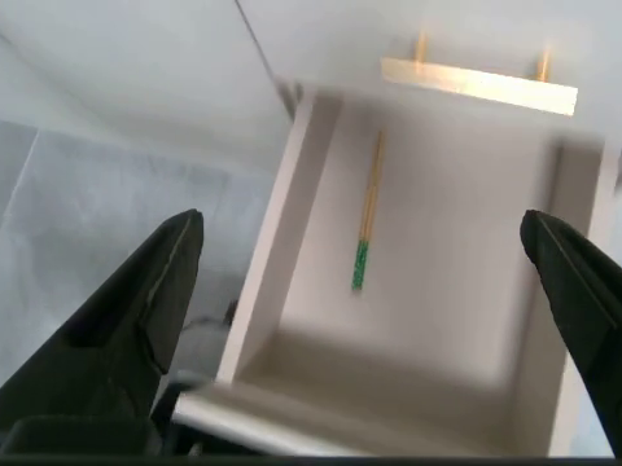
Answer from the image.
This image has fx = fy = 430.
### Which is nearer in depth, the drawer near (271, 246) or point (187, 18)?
That's point (187, 18).

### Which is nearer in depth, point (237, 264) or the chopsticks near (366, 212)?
That's the chopsticks near (366, 212).

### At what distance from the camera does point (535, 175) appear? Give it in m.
The camera is 0.542m from point (535, 175).

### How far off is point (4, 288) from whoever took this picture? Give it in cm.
Somewhere near 109.8cm.

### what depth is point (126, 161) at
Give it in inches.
42.5in, roughly.

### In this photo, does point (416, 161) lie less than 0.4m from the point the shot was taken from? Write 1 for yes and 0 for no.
0

